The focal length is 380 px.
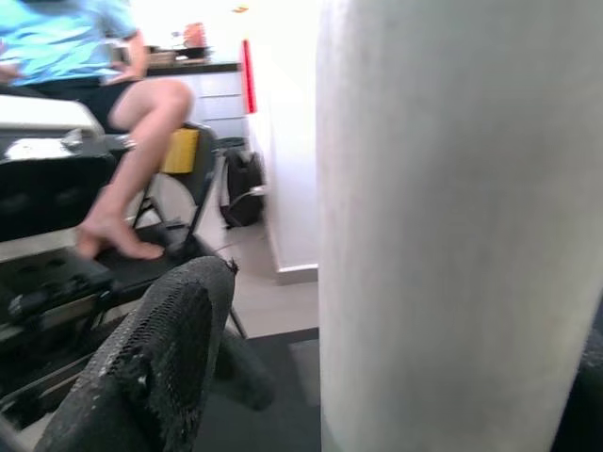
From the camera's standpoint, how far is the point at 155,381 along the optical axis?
0.060m

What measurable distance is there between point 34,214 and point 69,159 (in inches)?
0.86

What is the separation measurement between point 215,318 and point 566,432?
0.219ft

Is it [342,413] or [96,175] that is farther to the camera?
[96,175]

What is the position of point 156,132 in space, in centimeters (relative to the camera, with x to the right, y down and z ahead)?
(-32.7, -21.3, 91.0)

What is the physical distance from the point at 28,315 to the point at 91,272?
0.028 metres

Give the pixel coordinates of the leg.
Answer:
(452, 227)

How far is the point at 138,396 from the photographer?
0.058m

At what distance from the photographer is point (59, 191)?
5.22 inches

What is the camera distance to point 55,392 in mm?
156

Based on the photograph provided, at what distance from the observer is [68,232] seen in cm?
15.9

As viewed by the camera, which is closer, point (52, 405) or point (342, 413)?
point (342, 413)

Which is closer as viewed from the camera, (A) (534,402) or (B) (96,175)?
(A) (534,402)

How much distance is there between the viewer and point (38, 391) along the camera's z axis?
152 millimetres

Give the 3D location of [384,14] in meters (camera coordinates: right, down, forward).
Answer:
(0.010, -0.023, 0.043)

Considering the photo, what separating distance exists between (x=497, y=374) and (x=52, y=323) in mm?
155

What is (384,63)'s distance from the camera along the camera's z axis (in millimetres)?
44

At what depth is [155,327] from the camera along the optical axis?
6.4 centimetres
